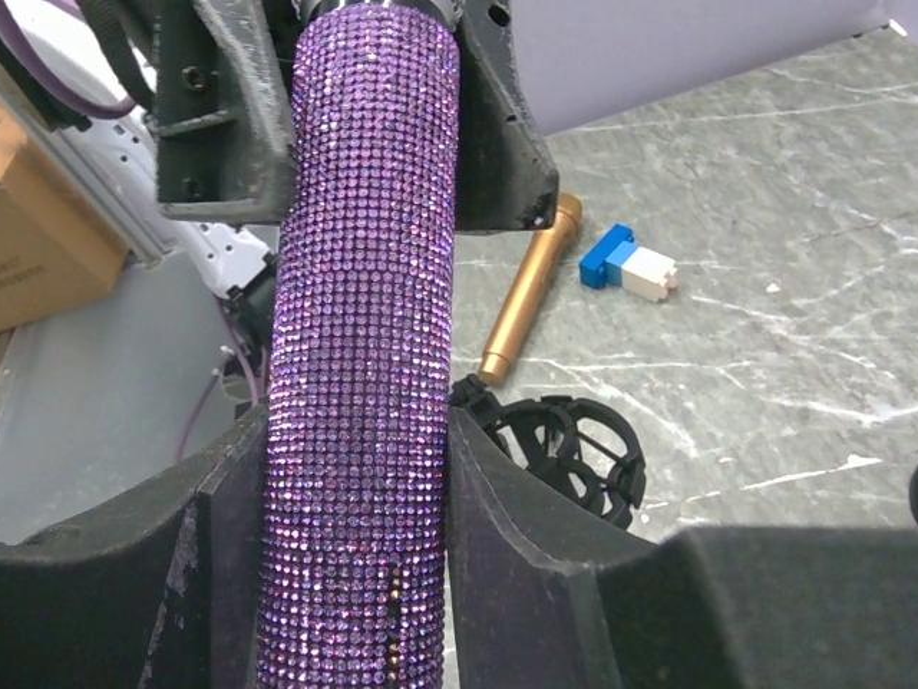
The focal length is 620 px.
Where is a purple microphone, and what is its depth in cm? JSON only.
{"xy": [360, 359], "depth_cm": 12.0}
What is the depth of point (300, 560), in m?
0.11
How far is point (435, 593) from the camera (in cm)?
11.9
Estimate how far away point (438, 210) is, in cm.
13.3
